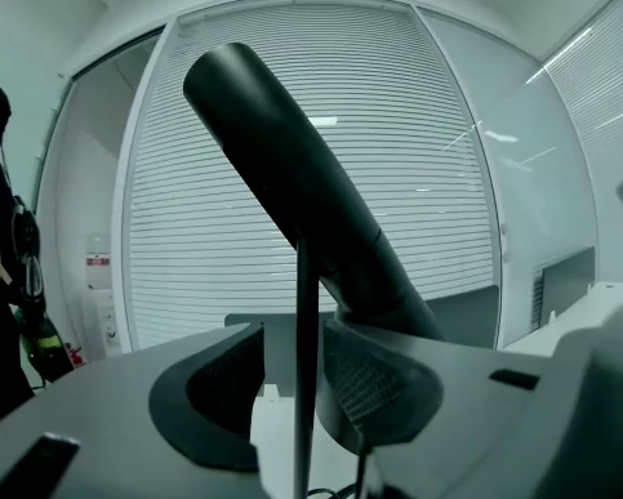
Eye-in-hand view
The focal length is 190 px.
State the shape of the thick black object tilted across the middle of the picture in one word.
Cylinder

I'd like the distance from the camera to the thin upright stem near column 305, row 377.
~10.1 centimeters

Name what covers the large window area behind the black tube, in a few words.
Horizontal blinds

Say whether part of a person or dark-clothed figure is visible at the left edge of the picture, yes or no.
Yes, at the left edge

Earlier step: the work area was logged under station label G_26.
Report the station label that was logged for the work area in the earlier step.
The work area was logged under station label G_26.

Is the separation between point column 428, row 262 and the camera under 32 centimeters?
no

Given 20 centimeters, is point column 146, row 248 nearer the camera than that?
no

